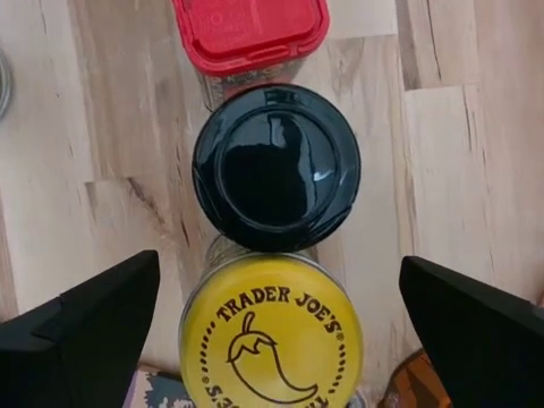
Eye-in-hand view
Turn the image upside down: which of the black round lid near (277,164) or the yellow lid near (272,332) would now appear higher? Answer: the yellow lid
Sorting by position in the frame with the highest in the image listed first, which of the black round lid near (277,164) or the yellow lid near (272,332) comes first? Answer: the black round lid
